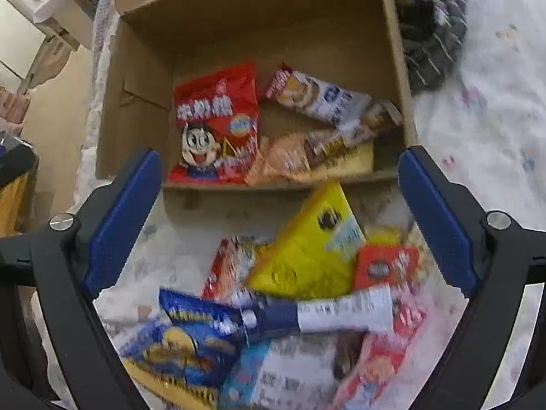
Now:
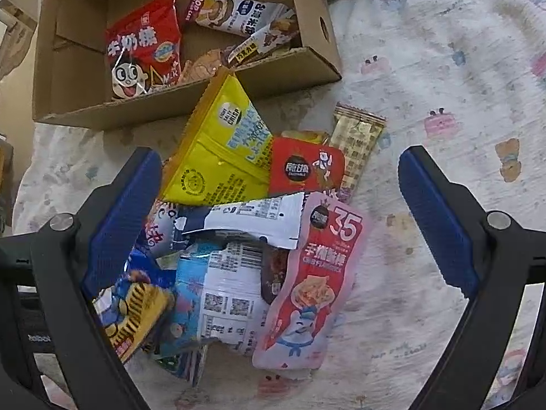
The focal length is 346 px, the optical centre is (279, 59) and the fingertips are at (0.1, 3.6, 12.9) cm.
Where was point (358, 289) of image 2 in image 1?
[415, 366]
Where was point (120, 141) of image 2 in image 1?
[182, 204]
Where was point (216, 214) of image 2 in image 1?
[308, 310]
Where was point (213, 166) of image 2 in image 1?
[308, 264]
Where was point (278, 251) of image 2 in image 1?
[356, 339]
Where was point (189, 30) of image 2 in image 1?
[267, 106]
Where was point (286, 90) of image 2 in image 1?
[366, 183]
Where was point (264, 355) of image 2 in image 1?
out of view
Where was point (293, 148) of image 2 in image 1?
[378, 251]
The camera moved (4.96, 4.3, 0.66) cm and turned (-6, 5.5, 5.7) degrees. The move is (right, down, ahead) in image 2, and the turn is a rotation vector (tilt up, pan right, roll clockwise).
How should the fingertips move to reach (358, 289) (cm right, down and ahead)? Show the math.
Same point in image 1: (415, 366)
Lens distortion: too large to triangulate
Estimated depth ≈ 17.7 cm
Right of the camera ≈ 5.0 cm
Down from the camera ≈ 14.3 cm
From the fingertips = (right, down, depth) - fingertips = (5.0, 14.3, 17.7) - (0.1, 3.6, 12.9) = (4.9, 10.7, 4.8) cm
Between the fingers? no
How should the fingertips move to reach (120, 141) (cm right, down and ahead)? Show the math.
Same point in image 1: (182, 204)
Lens distortion: too large to triangulate
Estimated depth ≈ 33.0 cm
Right of the camera ≈ -16.8 cm
Down from the camera ≈ 8.6 cm
From the fingertips = (right, down, depth) - fingertips = (-16.8, 8.6, 33.0) - (0.1, 3.6, 12.9) = (-16.9, 5.0, 20.1) cm
Between the fingers? no
